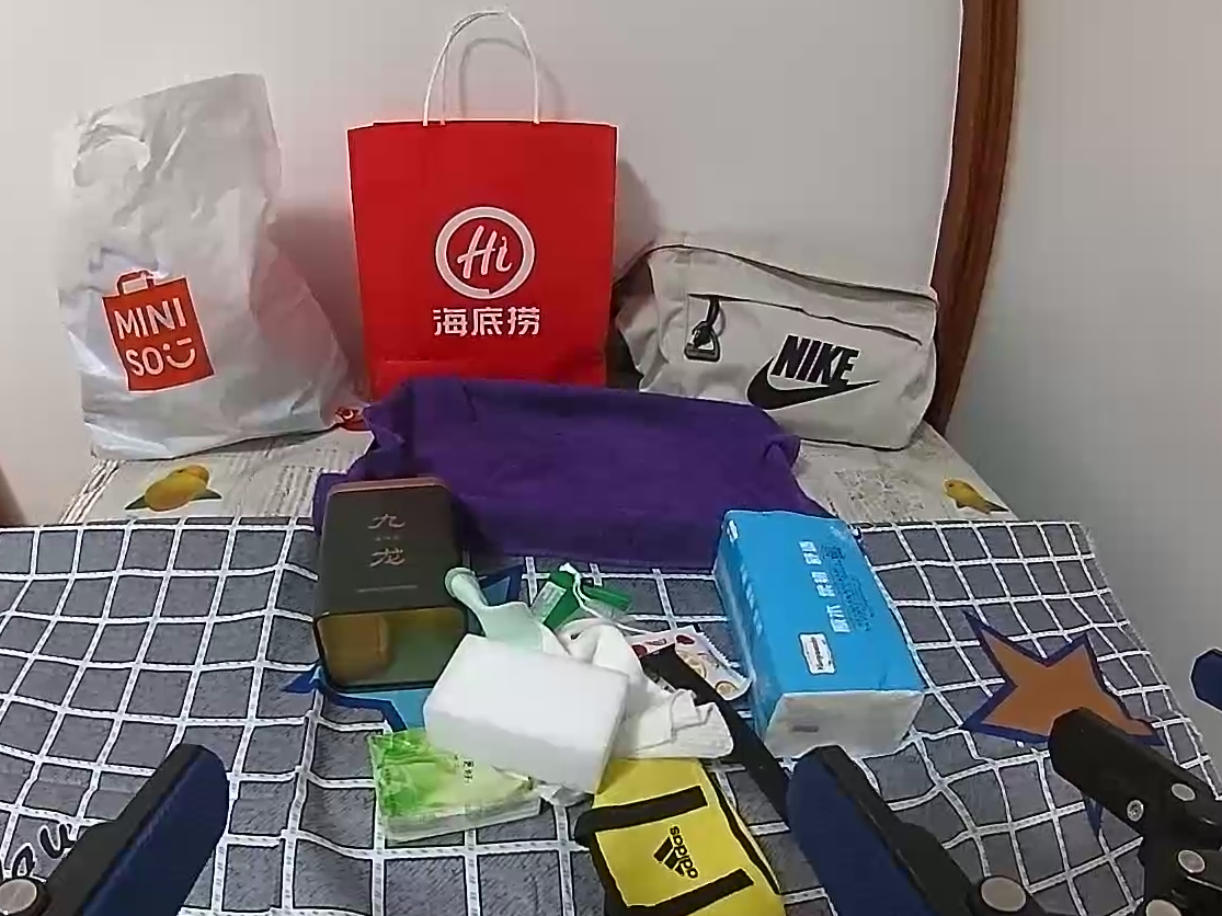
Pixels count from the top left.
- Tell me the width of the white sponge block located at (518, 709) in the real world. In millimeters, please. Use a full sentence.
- The breadth of the white sponge block located at (518, 709) is about 54 millimeters.
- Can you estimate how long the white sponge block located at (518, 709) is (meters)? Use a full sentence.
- Judging from the image, the white sponge block located at (518, 709) is about 0.080 meters long.
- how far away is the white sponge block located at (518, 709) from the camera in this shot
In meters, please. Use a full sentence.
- The estimated depth of the white sponge block located at (518, 709) from the camera is 0.282 meters.
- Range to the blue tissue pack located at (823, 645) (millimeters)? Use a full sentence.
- In this image, the depth of the blue tissue pack located at (823, 645) is roughly 321 millimeters.
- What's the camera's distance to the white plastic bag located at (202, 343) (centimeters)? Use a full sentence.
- The distance between the lens and the white plastic bag located at (202, 343) is 47.8 centimeters.
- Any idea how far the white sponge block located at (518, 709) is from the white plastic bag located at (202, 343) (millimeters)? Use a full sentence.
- The straight-line distance between the white sponge block located at (518, 709) and the white plastic bag located at (202, 343) is 395 millimeters.
